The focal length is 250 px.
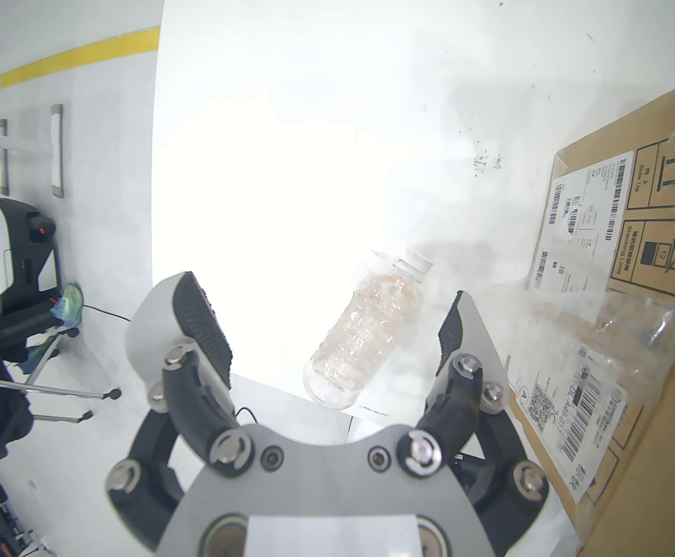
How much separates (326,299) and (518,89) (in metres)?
0.27

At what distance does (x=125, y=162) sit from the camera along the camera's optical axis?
1.13m

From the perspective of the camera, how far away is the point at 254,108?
0.28 metres

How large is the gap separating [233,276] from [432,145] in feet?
0.90

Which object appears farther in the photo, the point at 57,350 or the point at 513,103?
the point at 57,350

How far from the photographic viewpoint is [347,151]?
26.2 cm

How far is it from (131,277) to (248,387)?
821 millimetres

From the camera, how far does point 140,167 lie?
1.11m

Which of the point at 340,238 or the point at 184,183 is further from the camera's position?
the point at 184,183

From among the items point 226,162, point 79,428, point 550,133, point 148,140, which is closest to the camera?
point 550,133

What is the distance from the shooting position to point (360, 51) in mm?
239

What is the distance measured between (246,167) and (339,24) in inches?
6.89

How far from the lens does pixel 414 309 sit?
0.27 meters

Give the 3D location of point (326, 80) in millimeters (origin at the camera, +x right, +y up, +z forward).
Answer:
(-2, 208, 253)

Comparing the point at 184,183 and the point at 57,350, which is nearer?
the point at 184,183

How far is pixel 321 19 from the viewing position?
0.24m

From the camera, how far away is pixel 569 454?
140mm

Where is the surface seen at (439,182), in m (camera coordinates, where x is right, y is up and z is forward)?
(0.108, 0.096, 0.243)

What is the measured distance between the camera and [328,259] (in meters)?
0.29

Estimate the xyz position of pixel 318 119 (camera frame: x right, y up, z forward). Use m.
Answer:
(-0.011, 0.172, 0.264)

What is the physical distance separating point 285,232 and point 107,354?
1714 mm

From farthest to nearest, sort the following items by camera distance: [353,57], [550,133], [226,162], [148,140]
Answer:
[148,140] → [226,162] → [353,57] → [550,133]

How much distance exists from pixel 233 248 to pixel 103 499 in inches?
105.49
